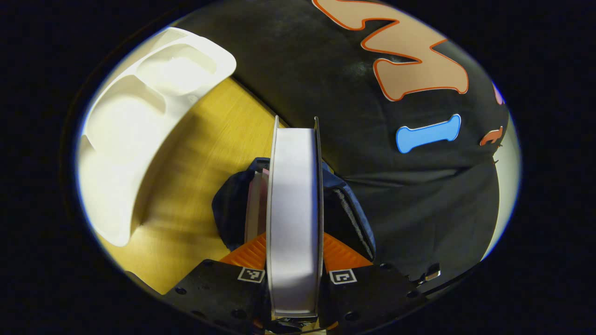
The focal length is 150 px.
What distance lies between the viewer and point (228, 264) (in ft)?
0.23

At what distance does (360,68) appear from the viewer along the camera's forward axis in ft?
0.73

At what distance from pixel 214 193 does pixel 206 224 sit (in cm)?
7.4

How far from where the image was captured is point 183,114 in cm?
8.5

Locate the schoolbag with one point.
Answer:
[349, 219]

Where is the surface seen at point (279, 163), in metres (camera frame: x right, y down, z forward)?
(-0.015, -0.007, 0.115)

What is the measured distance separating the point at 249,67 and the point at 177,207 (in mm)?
384

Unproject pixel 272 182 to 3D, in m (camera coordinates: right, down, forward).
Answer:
(-0.019, 0.010, 0.110)

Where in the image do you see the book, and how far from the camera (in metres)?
(294,209), 0.104 metres

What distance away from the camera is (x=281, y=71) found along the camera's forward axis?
276 millimetres

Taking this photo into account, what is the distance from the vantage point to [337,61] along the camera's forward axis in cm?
22.0

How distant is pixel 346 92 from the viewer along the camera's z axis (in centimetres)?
29.4

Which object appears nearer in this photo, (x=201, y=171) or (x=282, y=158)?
(x=282, y=158)

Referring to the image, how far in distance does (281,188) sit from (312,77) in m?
0.31

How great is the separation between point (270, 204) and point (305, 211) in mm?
26

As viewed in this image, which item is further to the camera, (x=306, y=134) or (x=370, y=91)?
(x=370, y=91)

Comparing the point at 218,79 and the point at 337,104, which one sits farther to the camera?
the point at 337,104

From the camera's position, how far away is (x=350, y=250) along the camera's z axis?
3.82 inches

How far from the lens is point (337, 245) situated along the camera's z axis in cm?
10.7
